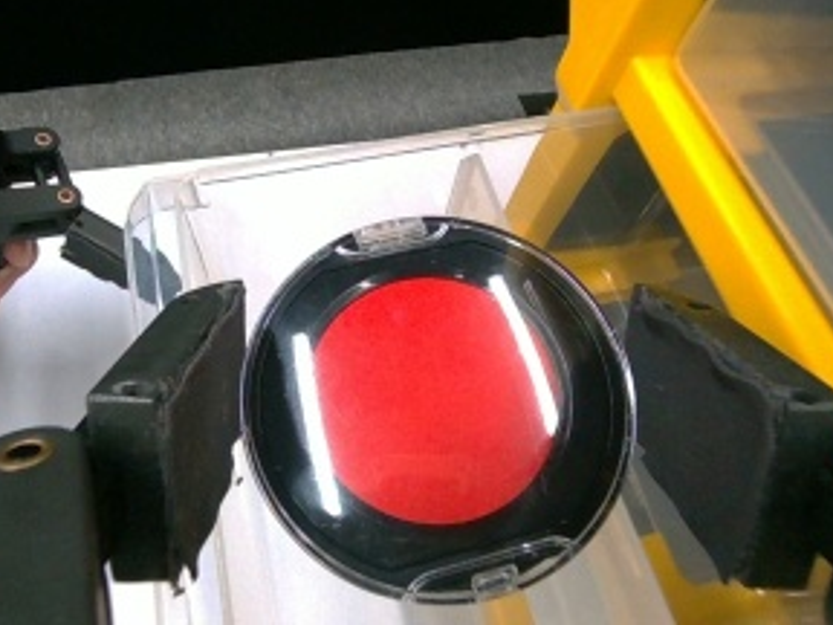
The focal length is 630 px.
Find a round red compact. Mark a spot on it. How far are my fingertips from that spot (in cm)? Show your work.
Where the fingertips would meet: at (421, 326), depth ~ 11.2 cm
Round red compact: at (438, 386), depth ~ 8.3 cm
Ahead = object depth - fingertip depth = 8.3 - 11.2 = -2.9 cm
Right of the fingertips ~ 0.0 cm
Down from the fingertips ~ 0.6 cm
Distance = sqrt(ahead**2 + right**2 + down**2) = sqrt((-2.9)**2 + 0.0**2 + 0.6**2) = 3.0 cm
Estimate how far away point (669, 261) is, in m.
0.216
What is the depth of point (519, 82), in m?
1.162
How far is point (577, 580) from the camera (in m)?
0.191
